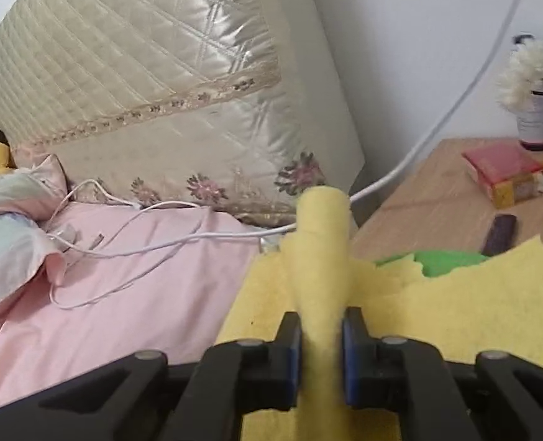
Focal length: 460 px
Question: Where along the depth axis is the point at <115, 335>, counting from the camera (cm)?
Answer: 38.7 cm

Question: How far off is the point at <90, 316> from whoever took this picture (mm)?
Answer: 430 mm

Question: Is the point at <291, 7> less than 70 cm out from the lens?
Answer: Yes

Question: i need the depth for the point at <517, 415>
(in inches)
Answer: 2.4 in

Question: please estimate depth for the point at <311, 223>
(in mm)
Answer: 151 mm

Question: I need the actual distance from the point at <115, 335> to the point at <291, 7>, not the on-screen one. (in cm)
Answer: 35.9 cm

